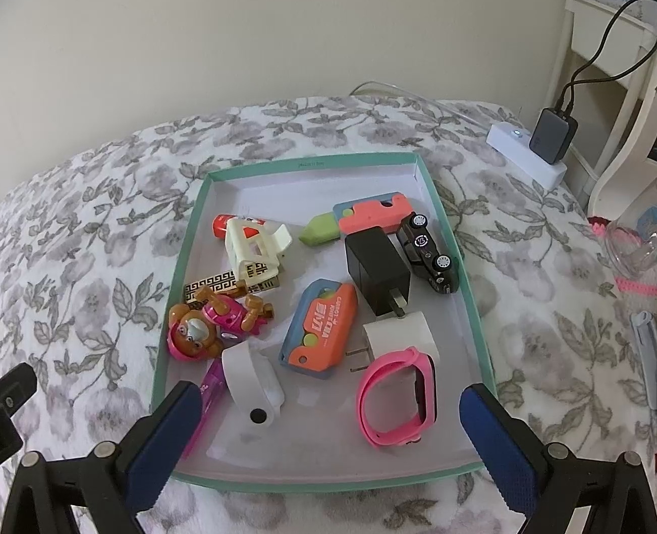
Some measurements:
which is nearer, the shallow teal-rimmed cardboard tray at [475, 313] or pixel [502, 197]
The shallow teal-rimmed cardboard tray at [475, 313].

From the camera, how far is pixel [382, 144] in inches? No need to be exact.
15 in.

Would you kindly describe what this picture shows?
A robot gripper is positioned over a table with a floral cloth, where a shallow tray holds small toys, chargers, a pink band and other little items.

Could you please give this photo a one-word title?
Trinkets

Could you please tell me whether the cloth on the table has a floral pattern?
Yes, the cloth has a pattern of flowers and leaves.

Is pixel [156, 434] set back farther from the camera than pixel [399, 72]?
Nope.

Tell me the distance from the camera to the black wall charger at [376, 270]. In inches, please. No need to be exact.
8 in.

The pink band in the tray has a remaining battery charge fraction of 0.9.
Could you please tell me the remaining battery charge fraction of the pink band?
It is 0.9.

